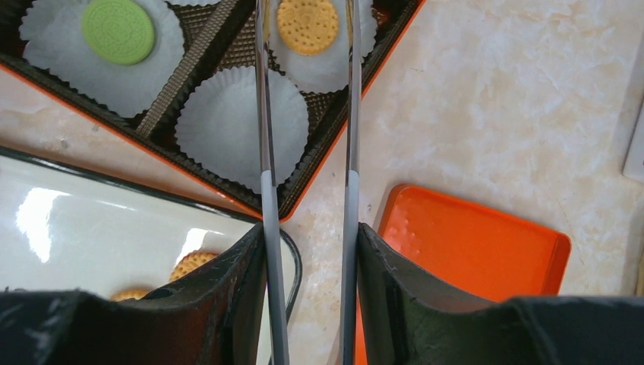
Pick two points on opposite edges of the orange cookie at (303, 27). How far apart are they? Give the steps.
Physical size ≈ 4.6 cm
Opposite edges: (278, 27), (338, 27)
Size in pixels = 338 - 278 = 60 px
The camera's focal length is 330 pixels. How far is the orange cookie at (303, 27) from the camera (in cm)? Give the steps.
Distance = focal length · physical size / size in pixels = 330 · 4.6 / 60 = 25.3 cm
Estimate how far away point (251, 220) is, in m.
0.253
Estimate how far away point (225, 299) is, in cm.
7.2
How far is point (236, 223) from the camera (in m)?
0.258
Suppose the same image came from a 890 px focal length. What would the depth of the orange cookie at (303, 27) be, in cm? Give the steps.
Distance = focal length · physical size / size in pixels = 890 · 4.6 / 60 = 68.2 cm
